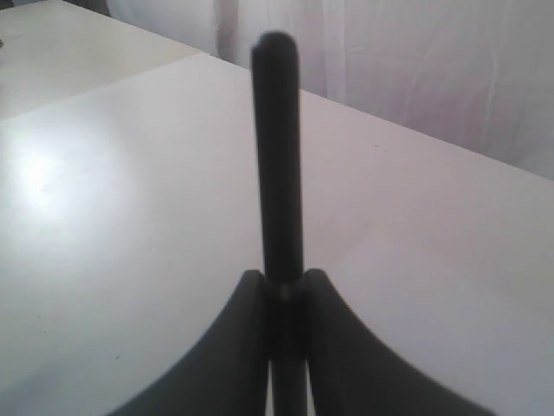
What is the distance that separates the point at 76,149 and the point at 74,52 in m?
0.607

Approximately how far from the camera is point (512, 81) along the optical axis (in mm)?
629

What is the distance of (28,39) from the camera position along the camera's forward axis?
1.377 m

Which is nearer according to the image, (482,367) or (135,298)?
(482,367)

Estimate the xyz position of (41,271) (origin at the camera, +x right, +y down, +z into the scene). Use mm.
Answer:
(-284, 100, 519)

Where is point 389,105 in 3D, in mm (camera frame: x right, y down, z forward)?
(222, -163, 836)

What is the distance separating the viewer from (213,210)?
59.1cm

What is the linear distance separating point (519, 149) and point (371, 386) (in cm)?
70.1

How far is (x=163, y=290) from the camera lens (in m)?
0.480

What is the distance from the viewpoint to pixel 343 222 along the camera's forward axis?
0.550 meters

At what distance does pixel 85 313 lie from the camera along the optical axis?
1.515ft

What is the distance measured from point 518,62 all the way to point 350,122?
0.270 m

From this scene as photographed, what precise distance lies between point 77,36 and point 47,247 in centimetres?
103.2

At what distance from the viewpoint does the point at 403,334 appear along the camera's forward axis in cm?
41.3

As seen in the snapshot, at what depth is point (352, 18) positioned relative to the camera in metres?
0.823

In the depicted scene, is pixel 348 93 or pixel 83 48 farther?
pixel 83 48

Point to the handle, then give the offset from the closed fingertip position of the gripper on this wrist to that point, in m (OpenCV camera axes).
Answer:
(279,147), offset (-0.001, -0.042, -0.032)

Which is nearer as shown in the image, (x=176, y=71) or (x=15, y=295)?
(x=15, y=295)
